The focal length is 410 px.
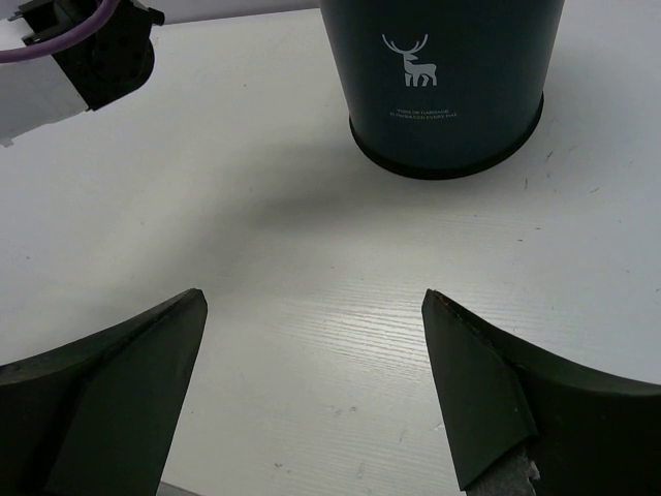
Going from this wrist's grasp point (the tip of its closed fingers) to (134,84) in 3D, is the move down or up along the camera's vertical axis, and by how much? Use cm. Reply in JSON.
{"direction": "up", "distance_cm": 15.0}

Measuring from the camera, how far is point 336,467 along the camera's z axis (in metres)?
0.363

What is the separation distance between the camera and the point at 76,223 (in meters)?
0.587

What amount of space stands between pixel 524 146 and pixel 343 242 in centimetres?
23.0

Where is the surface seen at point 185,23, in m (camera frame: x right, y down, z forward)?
(-0.270, -0.428, 0.742)

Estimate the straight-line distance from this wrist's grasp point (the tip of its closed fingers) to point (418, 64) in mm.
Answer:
263

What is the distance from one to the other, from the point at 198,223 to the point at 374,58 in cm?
30.6

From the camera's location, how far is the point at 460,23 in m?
0.296

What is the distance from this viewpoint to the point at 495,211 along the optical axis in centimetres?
42.8

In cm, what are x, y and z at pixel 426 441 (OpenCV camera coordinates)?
(8.4, 16.5, 35.3)

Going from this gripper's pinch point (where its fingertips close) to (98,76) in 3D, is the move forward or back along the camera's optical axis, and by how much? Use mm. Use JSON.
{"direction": "forward", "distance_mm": 146}

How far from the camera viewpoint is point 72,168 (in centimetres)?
64.6

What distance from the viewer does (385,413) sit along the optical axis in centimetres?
37.1

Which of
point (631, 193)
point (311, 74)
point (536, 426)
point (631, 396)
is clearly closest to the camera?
point (631, 396)

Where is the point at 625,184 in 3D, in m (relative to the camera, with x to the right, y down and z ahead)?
(0.298, -0.070, 0.404)

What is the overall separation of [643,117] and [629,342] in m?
0.252

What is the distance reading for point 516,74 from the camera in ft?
1.176

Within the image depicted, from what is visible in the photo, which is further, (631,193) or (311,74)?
(311,74)

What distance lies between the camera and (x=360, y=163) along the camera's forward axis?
1.639ft

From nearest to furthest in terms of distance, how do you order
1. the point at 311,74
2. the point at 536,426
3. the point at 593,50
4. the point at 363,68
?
1. the point at 536,426
2. the point at 363,68
3. the point at 593,50
4. the point at 311,74

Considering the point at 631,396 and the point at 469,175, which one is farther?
the point at 469,175

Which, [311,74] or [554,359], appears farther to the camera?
[311,74]

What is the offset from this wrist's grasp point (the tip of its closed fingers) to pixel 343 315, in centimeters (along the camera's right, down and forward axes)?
(1.9, 4.7, 27.3)

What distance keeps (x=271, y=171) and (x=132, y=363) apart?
18.04 inches

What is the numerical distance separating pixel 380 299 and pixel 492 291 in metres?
0.109

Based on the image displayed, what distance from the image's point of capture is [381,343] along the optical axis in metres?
0.400

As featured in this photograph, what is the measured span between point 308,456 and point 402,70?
0.353 m
